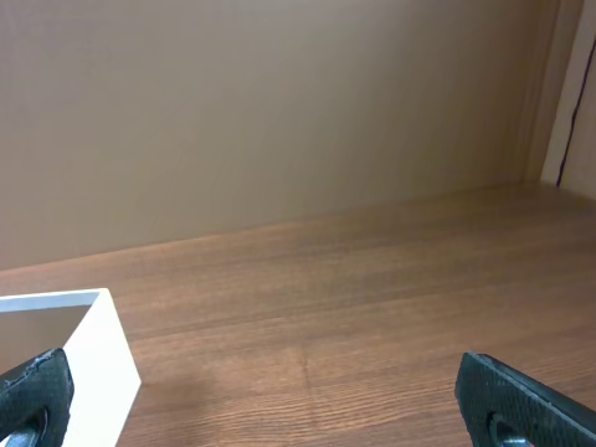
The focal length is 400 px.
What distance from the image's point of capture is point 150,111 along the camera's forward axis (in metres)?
0.531

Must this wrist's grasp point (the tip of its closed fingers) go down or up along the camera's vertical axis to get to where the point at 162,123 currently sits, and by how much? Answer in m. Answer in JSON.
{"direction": "up", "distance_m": 0.172}

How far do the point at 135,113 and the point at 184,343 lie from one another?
31.6 cm

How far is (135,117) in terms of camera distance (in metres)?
0.530

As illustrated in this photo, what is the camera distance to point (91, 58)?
0.489m

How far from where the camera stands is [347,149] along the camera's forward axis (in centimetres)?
61.8

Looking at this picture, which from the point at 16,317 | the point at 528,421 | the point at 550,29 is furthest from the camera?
the point at 550,29

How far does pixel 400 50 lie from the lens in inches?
22.55

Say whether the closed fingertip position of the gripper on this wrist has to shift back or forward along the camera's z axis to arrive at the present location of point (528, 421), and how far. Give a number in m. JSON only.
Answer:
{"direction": "back", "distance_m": 0.021}

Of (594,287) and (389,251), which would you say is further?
(389,251)

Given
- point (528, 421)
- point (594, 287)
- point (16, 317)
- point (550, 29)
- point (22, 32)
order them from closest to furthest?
point (528, 421)
point (16, 317)
point (594, 287)
point (22, 32)
point (550, 29)

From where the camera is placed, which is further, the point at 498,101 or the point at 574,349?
the point at 498,101

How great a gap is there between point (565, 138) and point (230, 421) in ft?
2.146

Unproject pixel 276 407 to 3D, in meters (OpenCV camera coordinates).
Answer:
(-0.018, 0.146, 0.319)

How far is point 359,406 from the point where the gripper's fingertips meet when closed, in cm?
25.1

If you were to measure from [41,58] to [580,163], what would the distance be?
2.550 ft

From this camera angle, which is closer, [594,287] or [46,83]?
[594,287]

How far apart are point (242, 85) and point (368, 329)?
357mm

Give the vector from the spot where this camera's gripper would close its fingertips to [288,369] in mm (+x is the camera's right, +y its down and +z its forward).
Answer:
(-3, 94, 261)

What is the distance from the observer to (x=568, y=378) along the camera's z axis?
325 mm

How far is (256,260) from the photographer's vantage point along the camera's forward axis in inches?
21.20

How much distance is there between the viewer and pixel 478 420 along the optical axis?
8.9 centimetres

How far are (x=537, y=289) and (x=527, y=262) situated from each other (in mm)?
56

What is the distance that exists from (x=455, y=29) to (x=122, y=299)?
1.896ft

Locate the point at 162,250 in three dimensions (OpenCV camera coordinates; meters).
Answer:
(-0.204, 0.040, 0.591)

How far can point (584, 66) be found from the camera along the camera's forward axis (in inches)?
23.96

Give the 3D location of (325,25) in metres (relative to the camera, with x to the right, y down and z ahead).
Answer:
(0.036, -0.264, 0.536)
